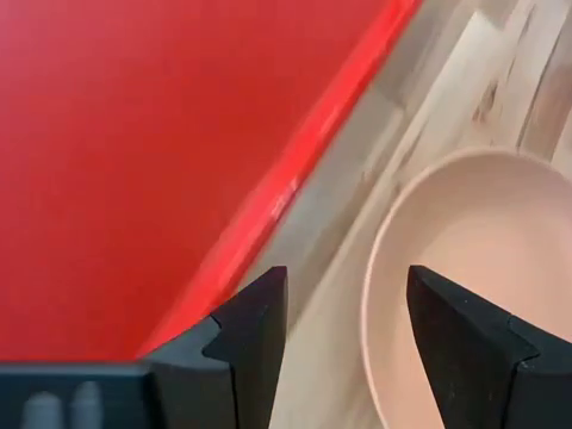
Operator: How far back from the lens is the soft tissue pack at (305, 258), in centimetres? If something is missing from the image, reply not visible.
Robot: not visible
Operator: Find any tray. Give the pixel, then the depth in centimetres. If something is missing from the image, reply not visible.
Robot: (112, 155), 23.7 cm
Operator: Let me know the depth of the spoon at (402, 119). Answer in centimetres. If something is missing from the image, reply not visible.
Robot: not visible
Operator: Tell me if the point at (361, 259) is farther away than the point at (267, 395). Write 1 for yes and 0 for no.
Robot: 1
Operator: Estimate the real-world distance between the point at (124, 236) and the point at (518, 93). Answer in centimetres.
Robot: 34.9 cm
